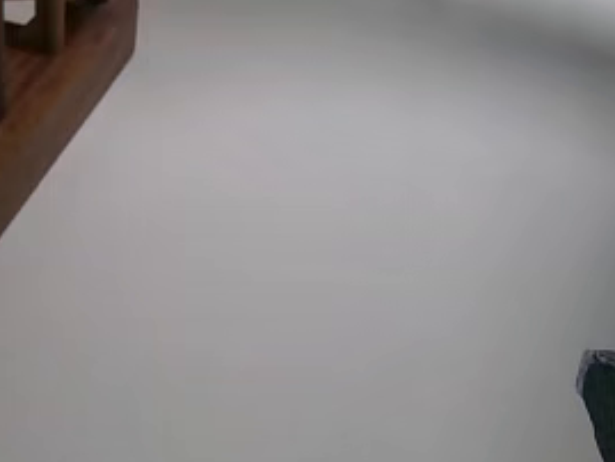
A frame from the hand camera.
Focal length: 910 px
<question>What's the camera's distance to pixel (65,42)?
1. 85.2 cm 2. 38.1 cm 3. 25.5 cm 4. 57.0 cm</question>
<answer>3.</answer>
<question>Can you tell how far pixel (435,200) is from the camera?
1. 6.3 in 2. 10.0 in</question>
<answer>2.</answer>
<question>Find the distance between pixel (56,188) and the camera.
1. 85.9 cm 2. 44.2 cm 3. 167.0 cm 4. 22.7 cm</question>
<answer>4.</answer>
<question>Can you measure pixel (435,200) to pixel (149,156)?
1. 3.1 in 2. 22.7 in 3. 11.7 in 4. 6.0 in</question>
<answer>1.</answer>
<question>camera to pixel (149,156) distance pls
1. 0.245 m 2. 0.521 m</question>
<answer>1.</answer>
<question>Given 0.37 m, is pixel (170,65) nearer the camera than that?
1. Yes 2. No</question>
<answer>1.</answer>
